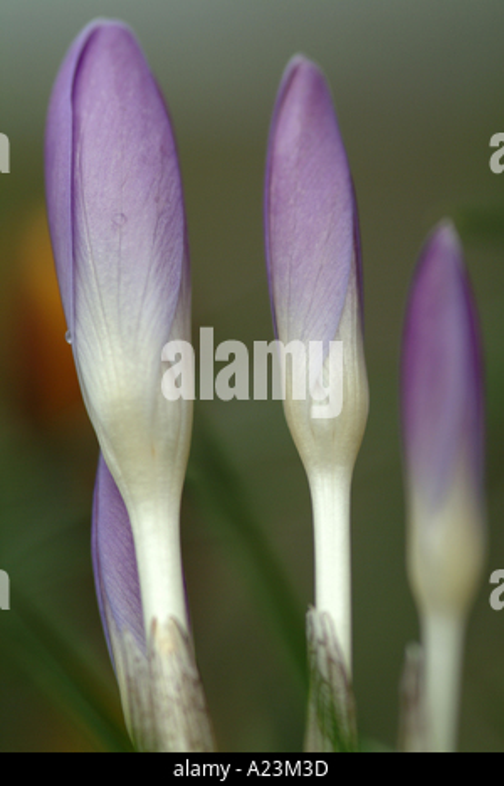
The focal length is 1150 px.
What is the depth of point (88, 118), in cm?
12.2
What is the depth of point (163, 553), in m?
0.131
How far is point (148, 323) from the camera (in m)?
0.128
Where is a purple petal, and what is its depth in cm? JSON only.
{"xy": [113, 187], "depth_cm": 12.3}
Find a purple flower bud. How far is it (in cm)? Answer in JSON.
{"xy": [126, 363], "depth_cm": 12.8}
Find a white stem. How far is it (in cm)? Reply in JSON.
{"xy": [333, 553], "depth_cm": 13.1}
